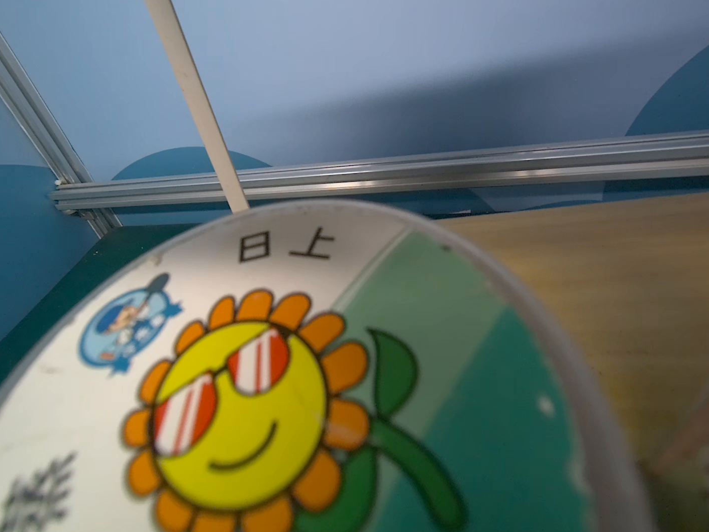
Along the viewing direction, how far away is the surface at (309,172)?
Roughly 43.3 cm
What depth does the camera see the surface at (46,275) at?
Roughly 46.6 cm
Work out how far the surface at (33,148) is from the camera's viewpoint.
Roughly 45.4 cm
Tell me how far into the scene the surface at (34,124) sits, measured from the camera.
Roughly 44.3 cm
